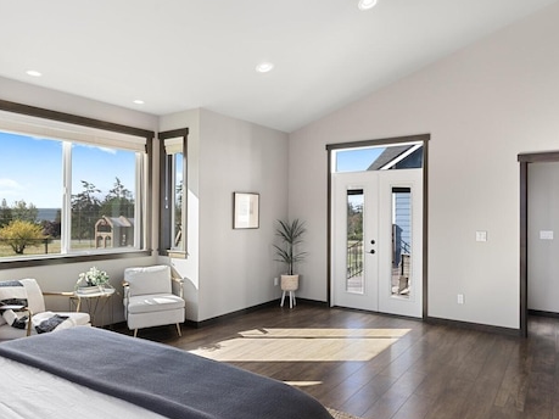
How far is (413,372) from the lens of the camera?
3521mm

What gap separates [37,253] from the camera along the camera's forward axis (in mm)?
4674

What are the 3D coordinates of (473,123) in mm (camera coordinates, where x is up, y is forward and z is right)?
(1083, 4982, 2444)

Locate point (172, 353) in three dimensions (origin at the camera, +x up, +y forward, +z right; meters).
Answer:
(-0.72, 2.09, -0.53)

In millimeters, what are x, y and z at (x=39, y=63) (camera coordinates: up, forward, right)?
(1337, 4079, -2194)

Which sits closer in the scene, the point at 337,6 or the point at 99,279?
the point at 337,6

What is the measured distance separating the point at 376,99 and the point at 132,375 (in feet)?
16.6

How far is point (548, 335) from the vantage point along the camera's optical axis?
15.0 feet

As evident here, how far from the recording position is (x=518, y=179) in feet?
15.2

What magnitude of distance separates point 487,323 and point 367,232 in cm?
203

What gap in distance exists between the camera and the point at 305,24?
13.1 feet

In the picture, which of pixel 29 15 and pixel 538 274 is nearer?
pixel 29 15

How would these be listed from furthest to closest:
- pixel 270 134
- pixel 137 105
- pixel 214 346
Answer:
1. pixel 270 134
2. pixel 137 105
3. pixel 214 346

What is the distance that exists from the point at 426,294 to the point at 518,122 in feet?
7.94

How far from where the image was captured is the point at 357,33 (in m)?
4.31

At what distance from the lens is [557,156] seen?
14.4 ft

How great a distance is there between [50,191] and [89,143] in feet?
2.31

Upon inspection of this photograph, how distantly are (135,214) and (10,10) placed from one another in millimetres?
2816

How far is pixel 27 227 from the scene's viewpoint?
461 cm

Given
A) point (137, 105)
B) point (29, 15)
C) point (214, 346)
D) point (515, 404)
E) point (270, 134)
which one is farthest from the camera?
point (270, 134)

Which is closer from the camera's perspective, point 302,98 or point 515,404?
point 515,404

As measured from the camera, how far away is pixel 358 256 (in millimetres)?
6047

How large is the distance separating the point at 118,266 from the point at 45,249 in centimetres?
82
